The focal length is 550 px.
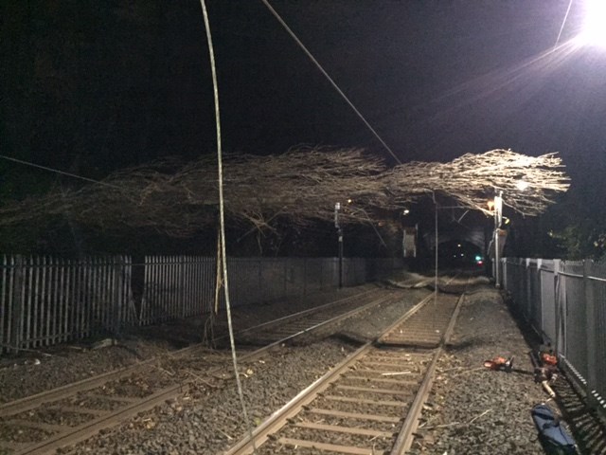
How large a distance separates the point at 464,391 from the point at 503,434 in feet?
6.97

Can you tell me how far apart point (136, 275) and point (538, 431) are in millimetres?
11008

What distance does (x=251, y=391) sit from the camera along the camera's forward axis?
8.20 meters

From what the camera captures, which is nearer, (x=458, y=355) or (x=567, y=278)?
(x=567, y=278)

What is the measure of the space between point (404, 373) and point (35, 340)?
710cm

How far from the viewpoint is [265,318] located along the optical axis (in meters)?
17.7

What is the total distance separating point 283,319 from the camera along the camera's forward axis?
57.3 feet

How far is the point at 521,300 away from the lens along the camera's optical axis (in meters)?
20.2

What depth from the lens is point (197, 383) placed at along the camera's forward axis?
8.73 m

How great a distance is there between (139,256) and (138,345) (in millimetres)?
6438

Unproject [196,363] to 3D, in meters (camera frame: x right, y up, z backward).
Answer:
(-1.99, -2.54, -10.22)

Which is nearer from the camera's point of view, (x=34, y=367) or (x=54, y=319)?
(x=34, y=367)

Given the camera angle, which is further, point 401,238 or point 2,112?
point 401,238

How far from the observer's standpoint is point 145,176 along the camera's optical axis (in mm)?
11828

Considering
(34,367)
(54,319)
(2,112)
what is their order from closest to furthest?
(34,367) → (54,319) → (2,112)

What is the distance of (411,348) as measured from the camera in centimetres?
1258

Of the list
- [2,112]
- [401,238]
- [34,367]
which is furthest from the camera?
[401,238]

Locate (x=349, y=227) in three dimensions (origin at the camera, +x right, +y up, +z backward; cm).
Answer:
(369, -4, -4297)

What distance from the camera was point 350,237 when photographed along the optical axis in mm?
47250

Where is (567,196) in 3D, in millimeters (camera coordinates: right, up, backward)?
(9539, 1109, -19672)

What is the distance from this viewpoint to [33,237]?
12289 mm

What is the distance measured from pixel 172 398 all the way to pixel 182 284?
8.72 meters

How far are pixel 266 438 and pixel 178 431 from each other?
1.01 metres
